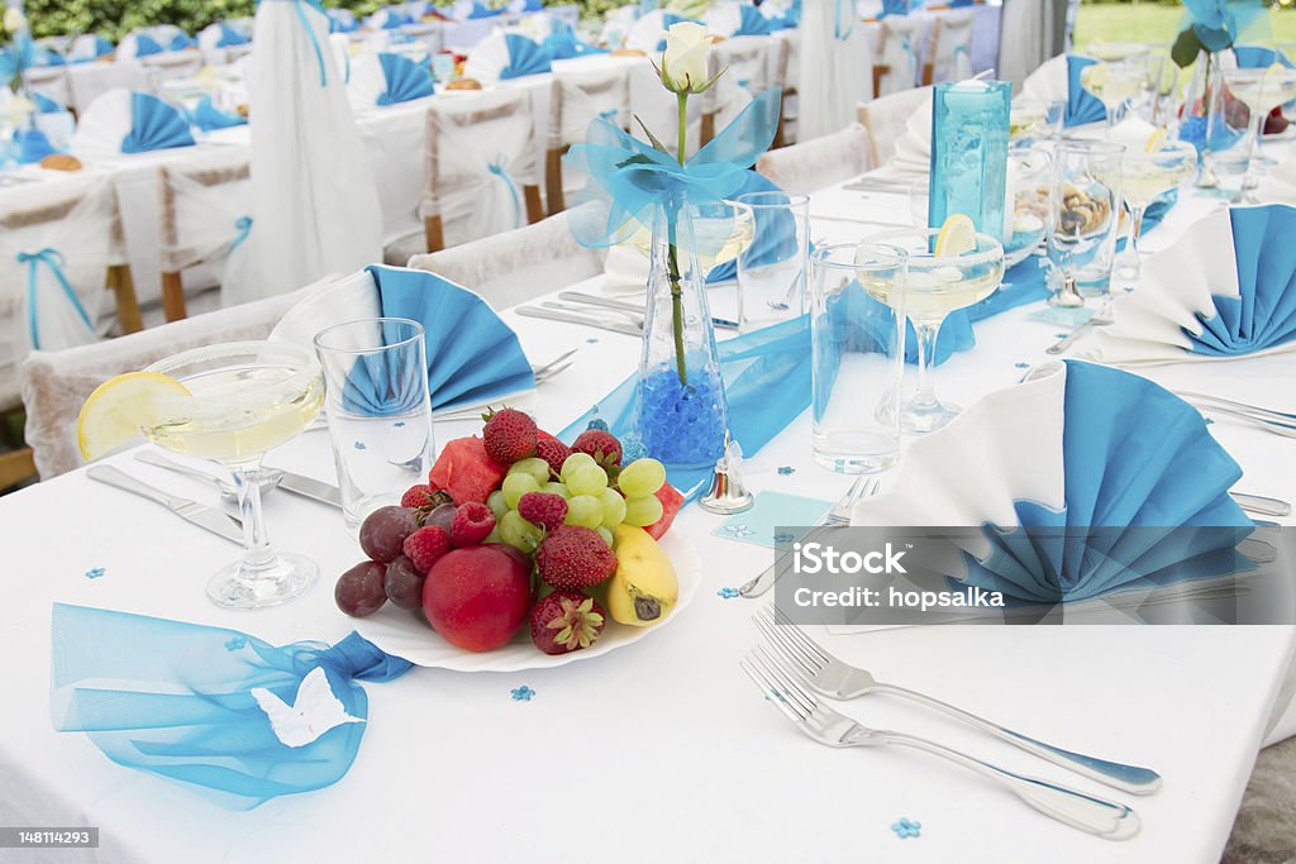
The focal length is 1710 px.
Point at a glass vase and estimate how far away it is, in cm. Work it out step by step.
Location: (680, 356)
Endpoints: (671, 215), (687, 467)
Span in pixels = √((687 - 671)² + (467 - 215)²) = 253 px
Real span ≈ 15.1 cm
Distance from the camera = focal length × real span / span in pixels = 1710 × 15.1 / 253 = 102.1 cm
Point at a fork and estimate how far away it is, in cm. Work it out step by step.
Location: (861, 685)
Endpoints: (752, 617), (1156, 789)
Span in pixels = √((1156 - 752)² + (789 - 617)²) = 439 px
Real span ≈ 20.6 cm
Distance from the camera = focal length × real span / span in pixels = 1710 × 20.6 / 439 = 80.2 cm
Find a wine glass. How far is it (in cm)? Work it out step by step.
Location: (238, 440)
Endpoints: (230, 342), (262, 606)
Span in pixels = √((262 - 230)² + (606 - 342)²) = 266 px
Real span ≈ 14.2 cm
Distance from the camera = focal length × real span / span in pixels = 1710 × 14.2 / 266 = 91.3 cm
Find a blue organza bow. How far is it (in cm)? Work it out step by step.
Location: (206, 702)
Endpoints: (53, 673), (362, 728)
Span in pixels = √((362 - 53)² + (728 - 673)²) = 314 px
Real span ≈ 14.2 cm
Distance from the camera = focal length × real span / span in pixels = 1710 × 14.2 / 314 = 77.3 cm
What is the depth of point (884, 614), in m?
0.856
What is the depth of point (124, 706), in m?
0.765
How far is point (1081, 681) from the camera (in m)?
0.806
